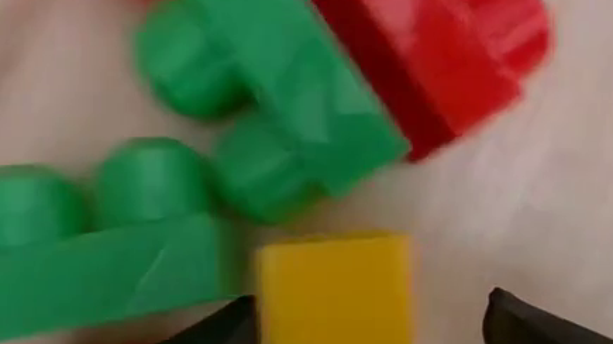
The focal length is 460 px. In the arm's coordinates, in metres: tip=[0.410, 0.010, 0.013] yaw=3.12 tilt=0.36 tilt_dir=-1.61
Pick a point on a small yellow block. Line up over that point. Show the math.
Small yellow block: at (333, 324)
Spot straight below the gripper: (373, 312)
Gap right in the picture ~ -0.010 m
Gap up in the picture ~ 0.000 m
Picture right, in the arm's axes = (cos(yaw), sin(yaw)) = (cos(3.12), sin(3.12)) = (-1.000, 0.022)
Picture up, in the arm's axes = (-sin(yaw), cos(yaw)) = (-0.022, -1.000)
Move = gap right * picture right + gap up * picture up = -0.010 * (-1.000, 0.022) + 0.000 * (-0.022, -1.000) = (0.010, 0.000) m
Goal = tip + move = (0.410, 0.010) + (0.010, 0.000) = (0.420, 0.010) m
Length of the move = sqrt(0.010**2 + 0.000**2) = 0.010 m
Lined up to begin with (within 0.02 m)? 0.010 < 0.02, so yes
